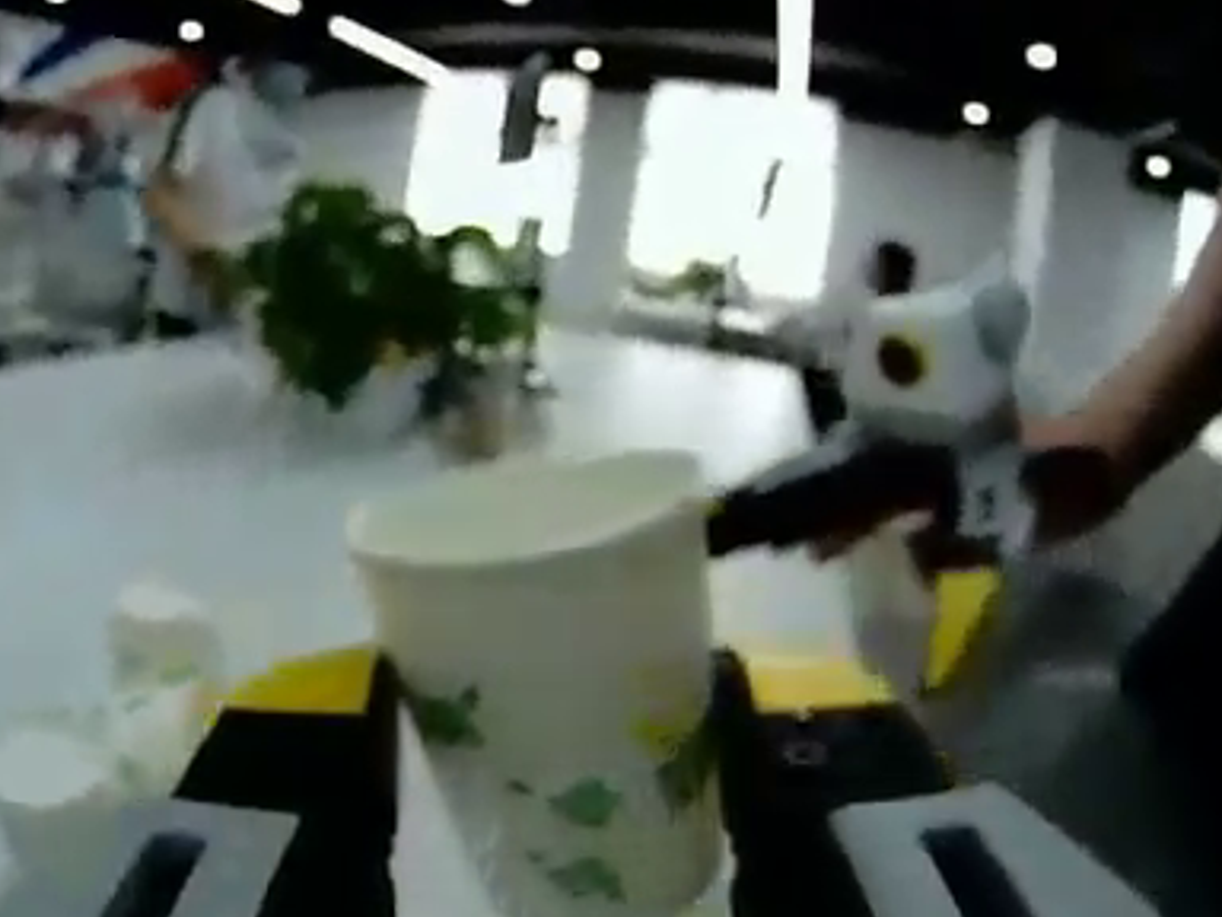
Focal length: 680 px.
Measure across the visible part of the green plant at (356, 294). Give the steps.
Physical size: about 29.6 cm
Endpoints: (263, 343), (480, 230)
Size in the image = sqrt((480 - 263)^2 + (343 - 230)^2) = 245 px
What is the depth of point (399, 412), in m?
0.823
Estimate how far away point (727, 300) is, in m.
3.333
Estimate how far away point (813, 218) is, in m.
5.033
